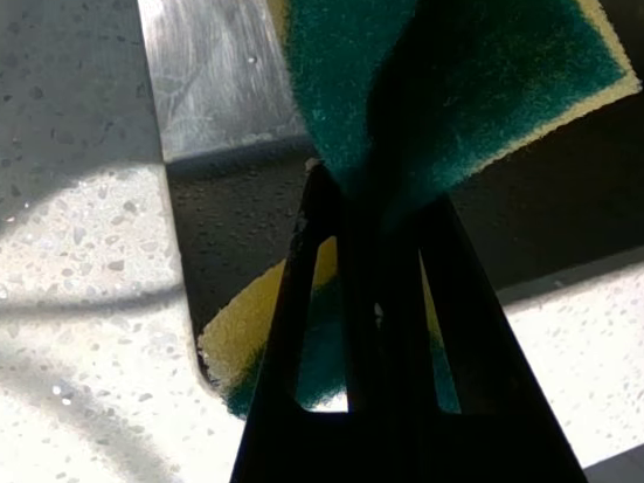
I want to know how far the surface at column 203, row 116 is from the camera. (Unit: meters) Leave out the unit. 0.447
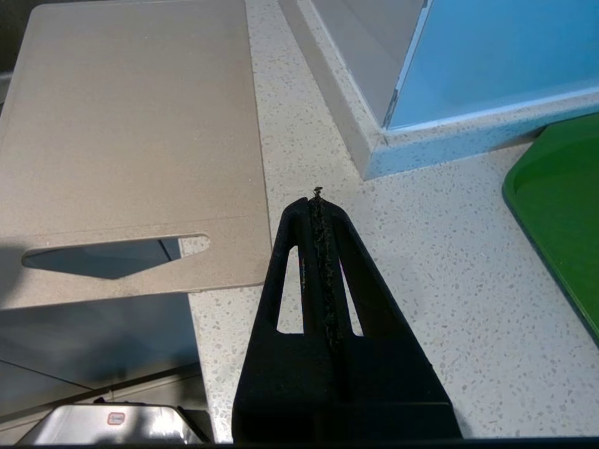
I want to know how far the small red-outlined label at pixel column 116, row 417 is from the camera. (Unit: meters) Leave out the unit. 0.806
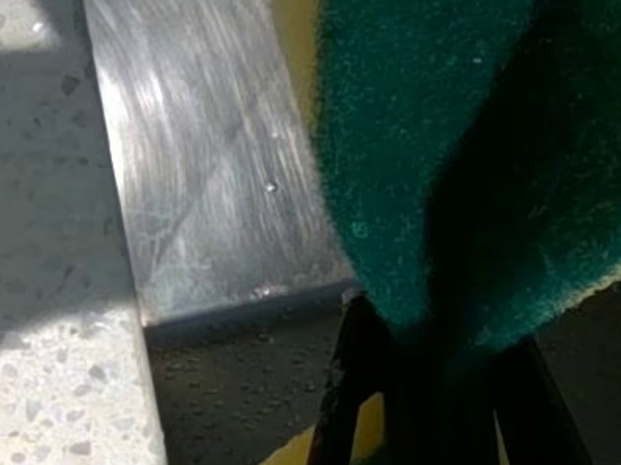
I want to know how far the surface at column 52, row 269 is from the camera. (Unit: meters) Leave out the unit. 0.235
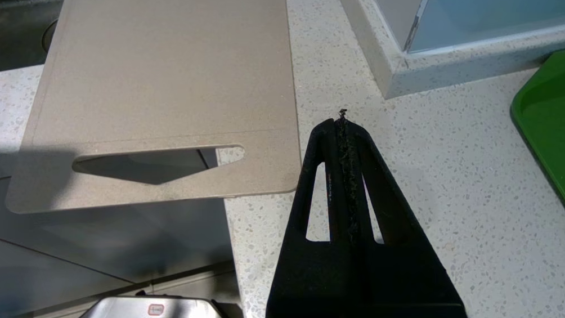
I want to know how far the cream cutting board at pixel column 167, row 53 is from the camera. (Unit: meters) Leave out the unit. 0.389
